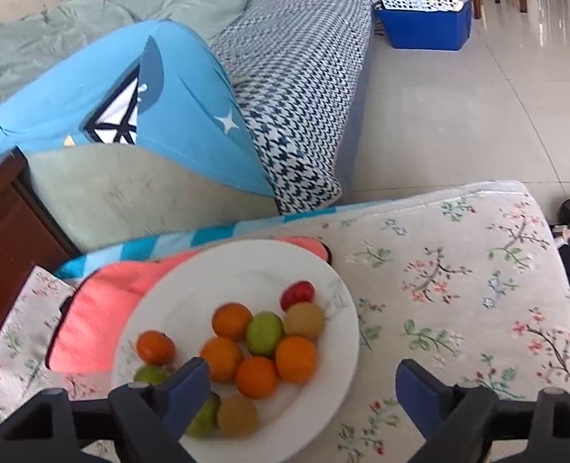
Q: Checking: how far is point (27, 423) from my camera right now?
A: 2.6in.
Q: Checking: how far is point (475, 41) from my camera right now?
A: 57.8in.
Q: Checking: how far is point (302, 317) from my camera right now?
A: 10.5in.
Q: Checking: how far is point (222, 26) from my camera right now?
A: 44.2in.
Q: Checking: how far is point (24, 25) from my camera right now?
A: 27.2in.
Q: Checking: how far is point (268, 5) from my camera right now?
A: 49.7in.
